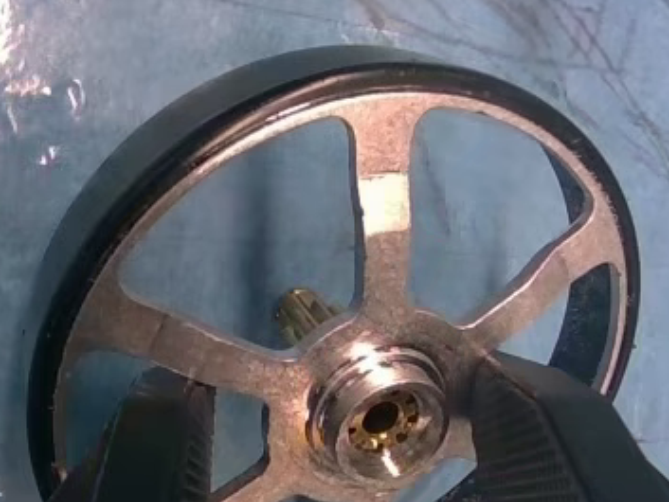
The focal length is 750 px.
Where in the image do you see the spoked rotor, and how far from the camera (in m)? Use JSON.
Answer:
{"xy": [336, 338], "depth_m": 0.090}

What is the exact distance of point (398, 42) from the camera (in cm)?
13.4

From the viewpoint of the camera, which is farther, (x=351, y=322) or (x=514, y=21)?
(x=514, y=21)

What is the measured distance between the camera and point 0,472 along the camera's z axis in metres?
0.107

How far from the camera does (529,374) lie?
0.285 ft

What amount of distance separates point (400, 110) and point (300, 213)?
0.043m

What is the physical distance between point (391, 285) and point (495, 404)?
0.060ft

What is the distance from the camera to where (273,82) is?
8.3 cm

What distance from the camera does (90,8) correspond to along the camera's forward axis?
108 mm

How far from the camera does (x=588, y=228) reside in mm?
101

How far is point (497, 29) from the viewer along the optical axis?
0.472ft

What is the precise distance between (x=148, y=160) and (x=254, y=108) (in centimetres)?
1.3

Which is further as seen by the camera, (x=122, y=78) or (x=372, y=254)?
(x=122, y=78)

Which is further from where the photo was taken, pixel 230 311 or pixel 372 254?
pixel 230 311

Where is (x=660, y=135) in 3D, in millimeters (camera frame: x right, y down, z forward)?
(70, -25, 170)

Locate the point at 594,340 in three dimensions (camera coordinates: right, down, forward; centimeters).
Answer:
(3.8, 1.3, 11.3)

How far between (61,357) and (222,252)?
43mm

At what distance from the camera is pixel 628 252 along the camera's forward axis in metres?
0.104
